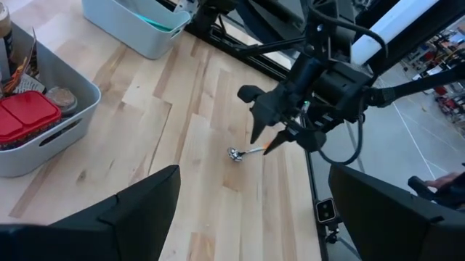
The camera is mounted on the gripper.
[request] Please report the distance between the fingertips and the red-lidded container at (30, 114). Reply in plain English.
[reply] The distance from the fingertips to the red-lidded container at (30, 114) is 275 millimeters.
